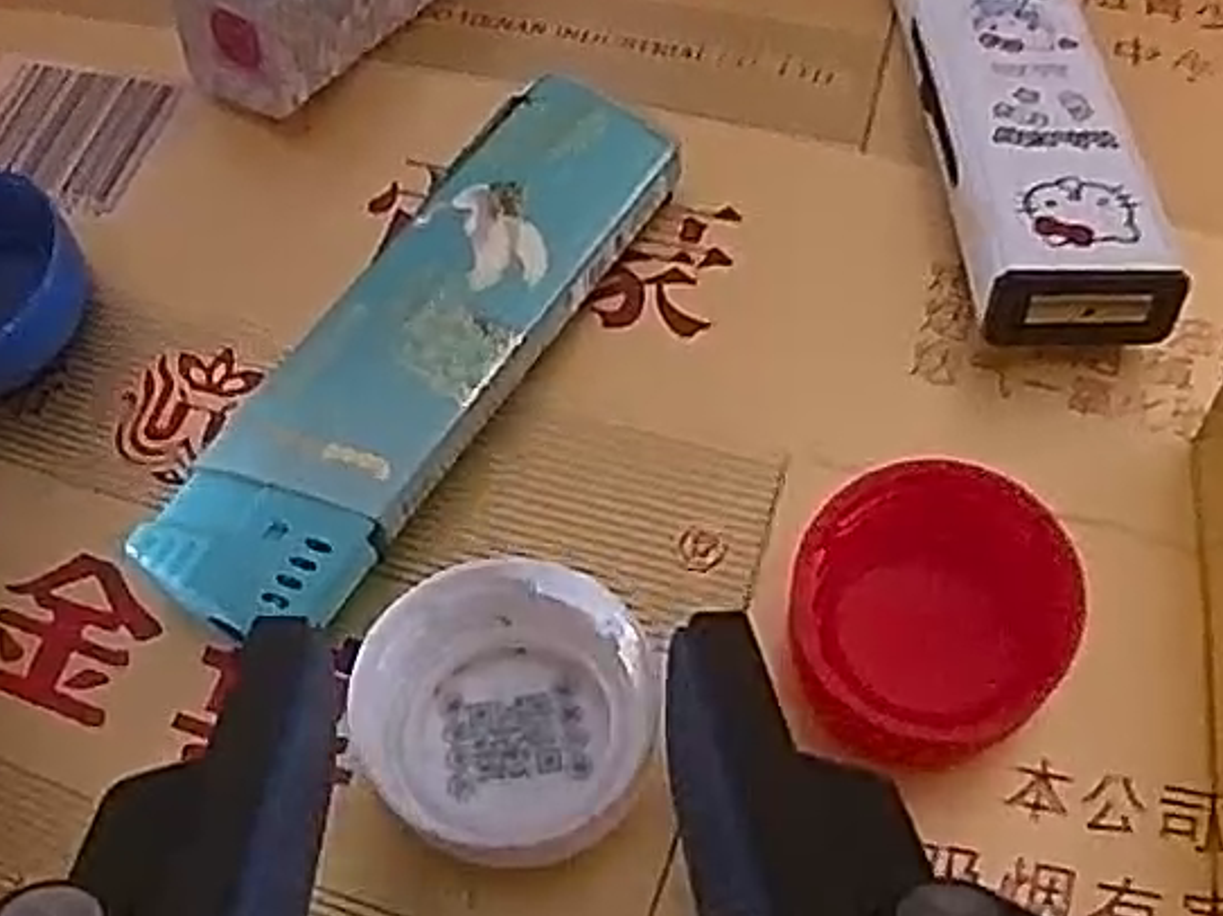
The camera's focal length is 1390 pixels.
the teal box @ [416, 359] depth (from camera) ... 156 millimeters.
the teal box @ [416, 359] span across ... 22 millimeters.
the red cap @ [939, 612] z-depth ... 137 millimeters.
the white cap @ [506, 709] distance from lens ... 138 millimeters.
the teal box @ [416, 359]–the red cap @ [939, 612] distance ... 64 millimeters.
